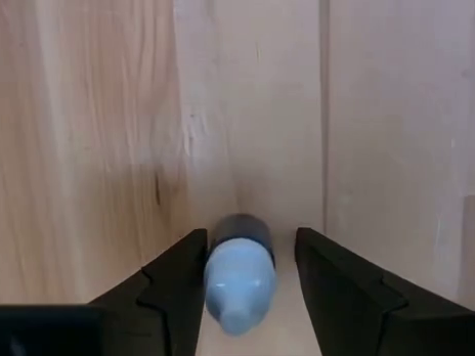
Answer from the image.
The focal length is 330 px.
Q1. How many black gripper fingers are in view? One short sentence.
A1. There are two black gripper fingers.

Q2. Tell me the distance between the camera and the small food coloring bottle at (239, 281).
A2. 3.3 in.

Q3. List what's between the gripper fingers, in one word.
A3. Bottle

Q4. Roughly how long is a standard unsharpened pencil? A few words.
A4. About 19 centimetres

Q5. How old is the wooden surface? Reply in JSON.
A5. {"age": null, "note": "can't tell from the photo"}

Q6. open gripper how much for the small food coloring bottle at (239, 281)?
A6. 0.8 in.

